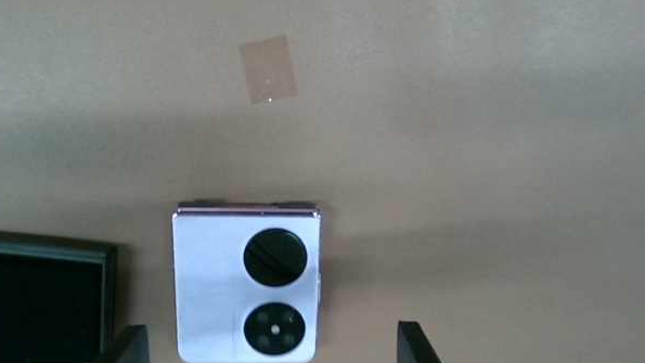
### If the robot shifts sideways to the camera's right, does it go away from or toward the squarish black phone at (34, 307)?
away from

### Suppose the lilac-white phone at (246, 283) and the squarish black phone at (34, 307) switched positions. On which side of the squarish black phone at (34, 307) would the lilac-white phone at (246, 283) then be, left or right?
left

